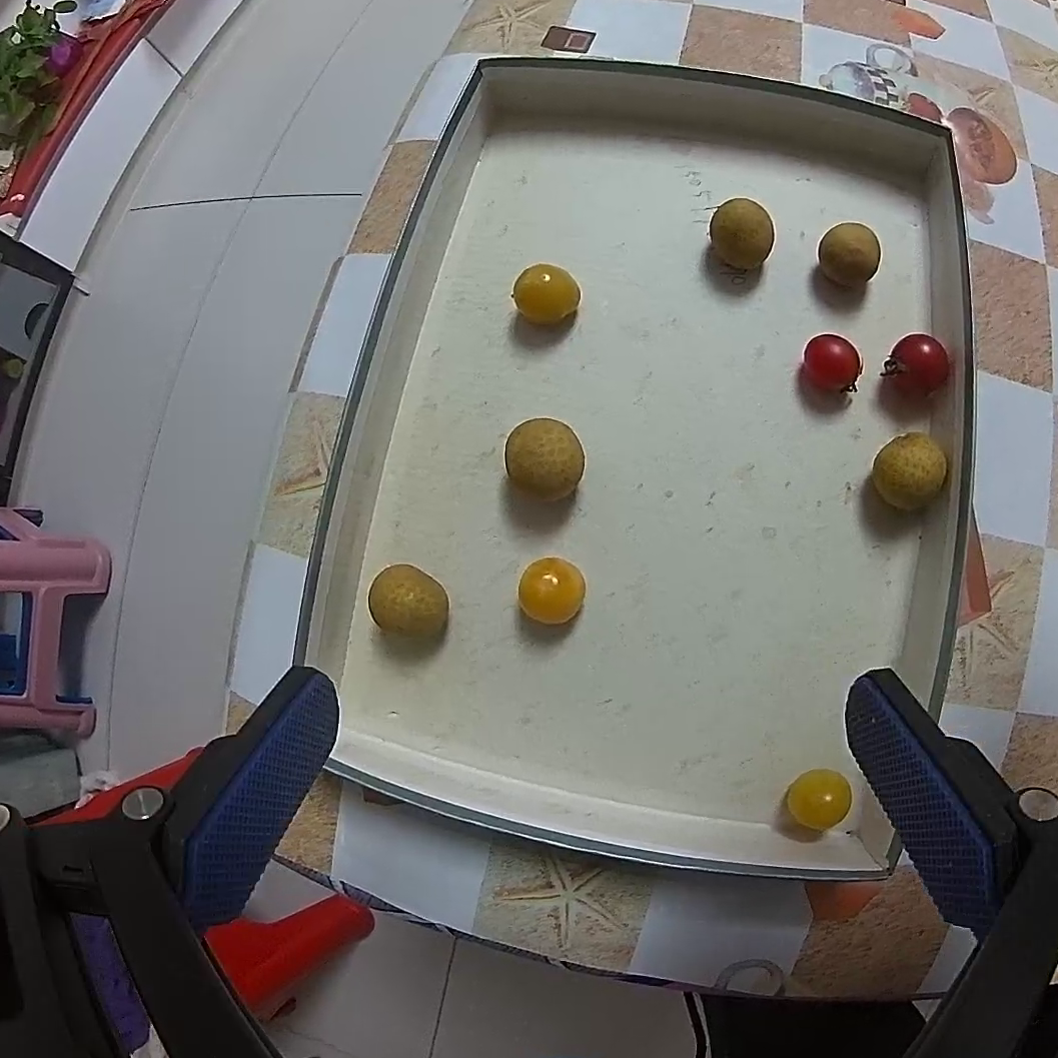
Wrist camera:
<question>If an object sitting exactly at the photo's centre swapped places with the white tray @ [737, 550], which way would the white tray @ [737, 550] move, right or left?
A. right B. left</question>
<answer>B</answer>
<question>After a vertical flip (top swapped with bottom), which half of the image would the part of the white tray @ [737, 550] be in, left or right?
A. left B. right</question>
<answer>B</answer>
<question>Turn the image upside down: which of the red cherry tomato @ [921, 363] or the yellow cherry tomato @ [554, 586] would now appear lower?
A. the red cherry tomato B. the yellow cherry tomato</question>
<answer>A</answer>
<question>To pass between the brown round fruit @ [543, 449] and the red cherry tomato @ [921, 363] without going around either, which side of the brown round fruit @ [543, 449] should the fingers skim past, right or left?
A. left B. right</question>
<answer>B</answer>
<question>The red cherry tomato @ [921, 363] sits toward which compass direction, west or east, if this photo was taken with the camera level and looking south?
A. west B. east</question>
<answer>A</answer>
